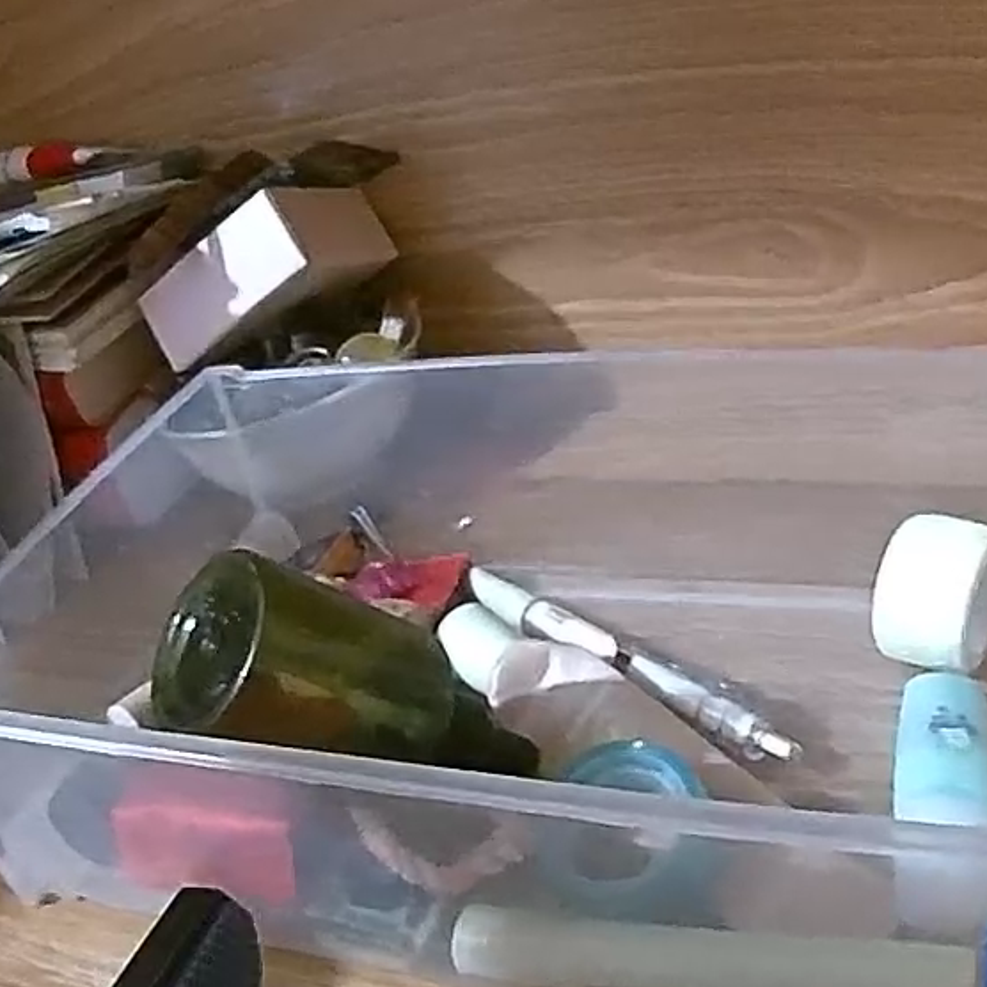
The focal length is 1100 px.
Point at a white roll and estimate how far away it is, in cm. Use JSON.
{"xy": [941, 567], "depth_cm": 26.1}
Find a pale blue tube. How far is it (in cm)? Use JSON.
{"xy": [941, 751], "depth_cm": 24.1}
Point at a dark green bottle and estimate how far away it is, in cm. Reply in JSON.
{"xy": [313, 664], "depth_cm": 20.5}
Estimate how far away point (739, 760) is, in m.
0.262
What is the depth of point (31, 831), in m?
0.242
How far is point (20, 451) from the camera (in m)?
0.364
